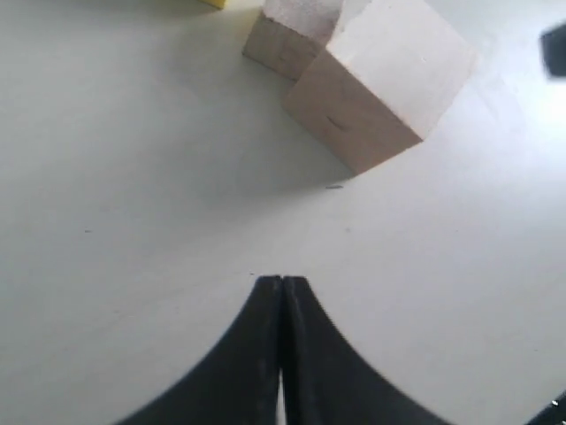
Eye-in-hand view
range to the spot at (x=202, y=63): 12.1in
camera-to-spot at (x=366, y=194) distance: 12.8in
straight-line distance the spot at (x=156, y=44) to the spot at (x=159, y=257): 5.7in
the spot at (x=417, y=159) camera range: 13.6in
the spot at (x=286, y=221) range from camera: 11.8in
